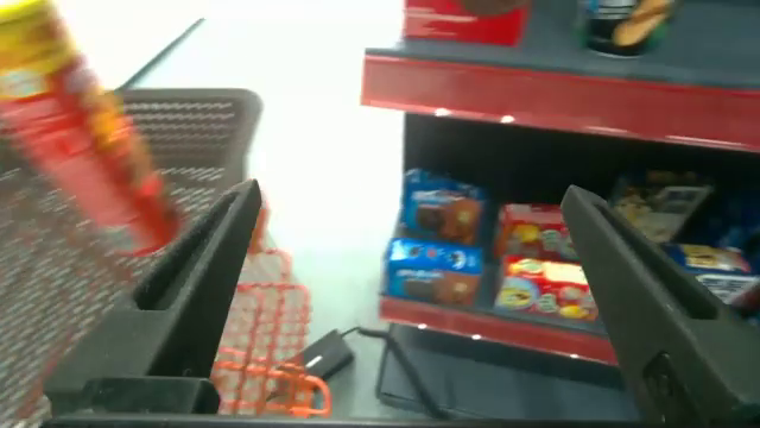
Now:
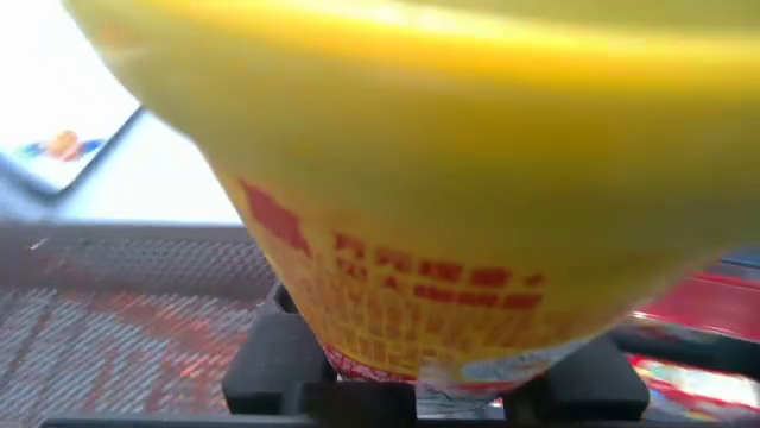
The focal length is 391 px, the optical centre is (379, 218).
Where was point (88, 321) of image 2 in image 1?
out of view
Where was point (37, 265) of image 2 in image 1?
out of view
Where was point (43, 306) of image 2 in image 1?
out of view
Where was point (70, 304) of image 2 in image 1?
out of view
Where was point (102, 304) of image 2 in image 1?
out of view
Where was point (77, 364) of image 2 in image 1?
out of view
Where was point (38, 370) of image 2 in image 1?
out of view
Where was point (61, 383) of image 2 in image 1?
out of view
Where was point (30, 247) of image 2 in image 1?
out of view
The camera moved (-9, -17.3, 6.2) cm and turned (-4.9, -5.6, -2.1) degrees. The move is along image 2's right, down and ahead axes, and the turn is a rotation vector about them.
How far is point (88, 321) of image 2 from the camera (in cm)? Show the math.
Match in image 1: out of view, so can't triangulate
Depth by eye ≈ 35.9 cm
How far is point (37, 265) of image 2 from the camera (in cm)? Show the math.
Match in image 1: out of view, so can't triangulate
Depth by eye ≈ 35.8 cm
